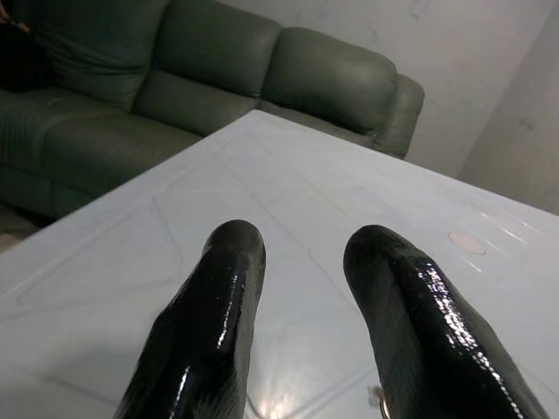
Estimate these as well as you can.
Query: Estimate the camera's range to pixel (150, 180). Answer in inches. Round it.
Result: Roughly 14 in from the viewpoint.
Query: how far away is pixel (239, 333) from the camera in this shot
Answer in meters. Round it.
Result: Roughly 0.06 m from the viewpoint.
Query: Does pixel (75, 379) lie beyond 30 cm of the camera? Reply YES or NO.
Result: NO.
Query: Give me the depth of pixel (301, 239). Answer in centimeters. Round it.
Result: 35 cm, roughly.
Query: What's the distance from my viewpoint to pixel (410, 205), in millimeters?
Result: Roughly 555 mm.
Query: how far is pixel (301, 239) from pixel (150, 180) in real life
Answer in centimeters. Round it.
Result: The distance is about 16 cm.
